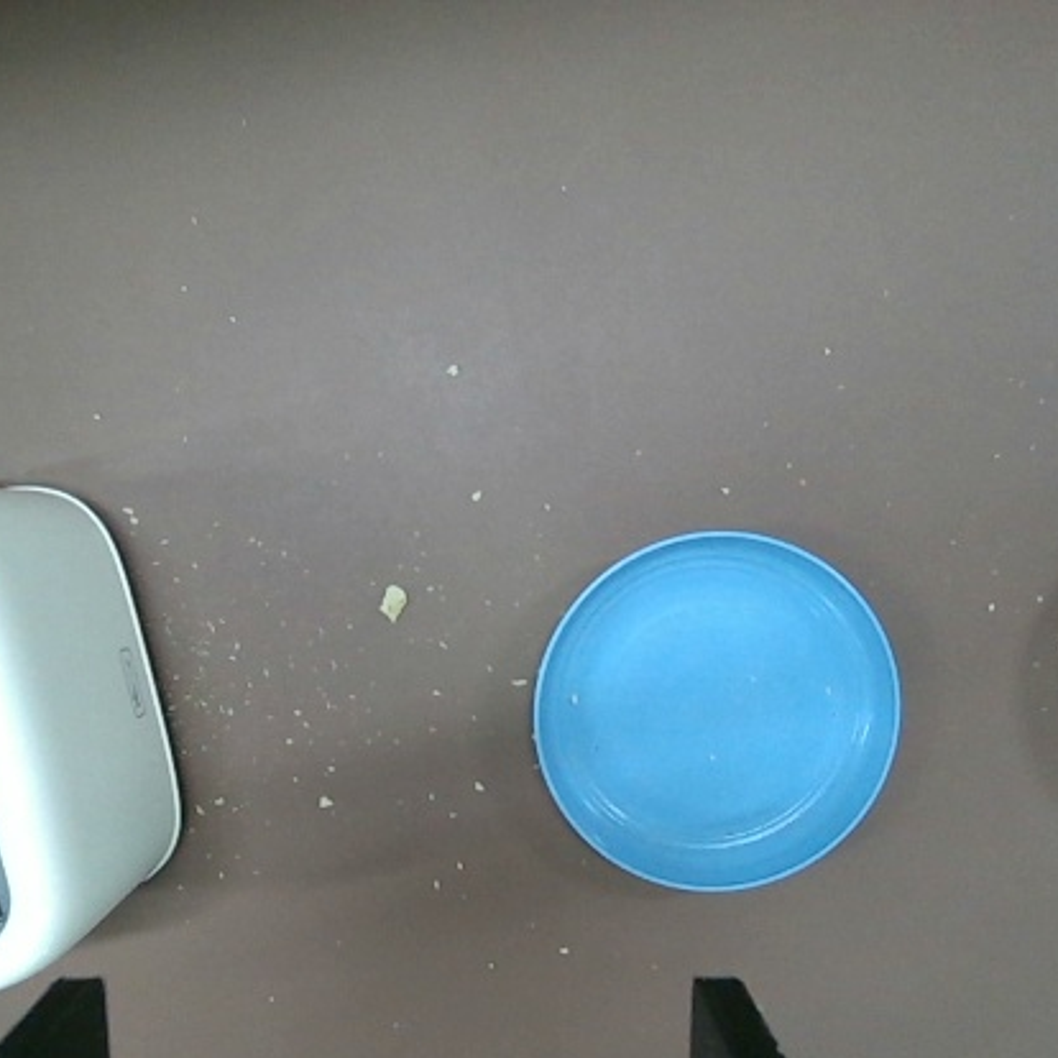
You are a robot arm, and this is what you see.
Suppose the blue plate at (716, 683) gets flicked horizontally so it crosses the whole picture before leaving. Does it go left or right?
left
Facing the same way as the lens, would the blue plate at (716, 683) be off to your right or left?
right
